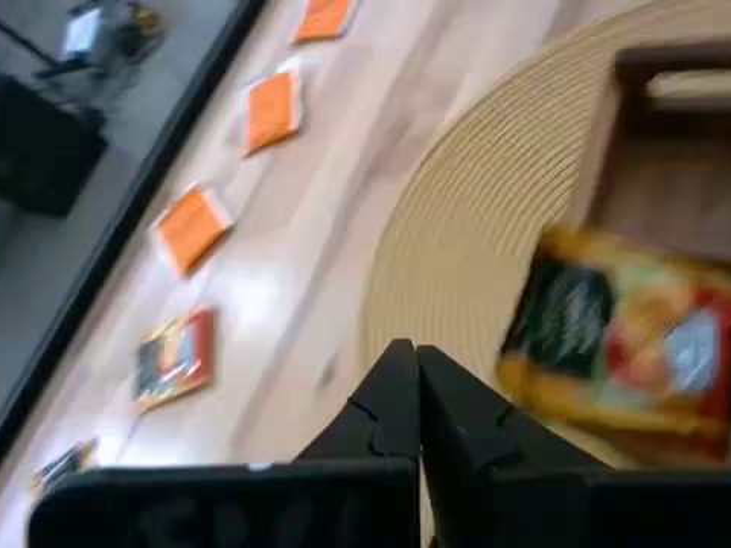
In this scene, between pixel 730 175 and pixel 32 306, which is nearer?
pixel 730 175

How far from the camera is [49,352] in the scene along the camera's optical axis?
44.5 centimetres

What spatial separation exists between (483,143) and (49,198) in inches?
103.41

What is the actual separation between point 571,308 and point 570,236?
1.11 inches

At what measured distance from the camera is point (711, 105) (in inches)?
8.55

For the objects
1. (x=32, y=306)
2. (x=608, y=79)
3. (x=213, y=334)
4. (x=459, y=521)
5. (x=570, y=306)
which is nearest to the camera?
(x=459, y=521)

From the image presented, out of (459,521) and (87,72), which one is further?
(87,72)

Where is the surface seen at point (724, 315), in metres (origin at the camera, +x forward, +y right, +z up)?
(0.173, 0.129, -0.015)

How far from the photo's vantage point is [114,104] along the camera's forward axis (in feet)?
8.772

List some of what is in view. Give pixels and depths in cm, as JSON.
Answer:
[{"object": "green-and-yellow packet", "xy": [628, 338], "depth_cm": 17.4}]

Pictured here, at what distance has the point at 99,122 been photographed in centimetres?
265.6

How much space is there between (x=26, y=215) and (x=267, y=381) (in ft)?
9.868

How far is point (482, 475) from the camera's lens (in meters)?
0.061

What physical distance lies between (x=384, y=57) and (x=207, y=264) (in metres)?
0.215

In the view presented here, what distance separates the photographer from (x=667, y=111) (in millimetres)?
225

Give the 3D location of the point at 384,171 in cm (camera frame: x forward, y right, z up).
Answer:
(33.9, 1.3, 7.0)

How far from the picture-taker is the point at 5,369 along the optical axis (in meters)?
2.192

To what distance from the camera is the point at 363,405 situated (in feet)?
0.244
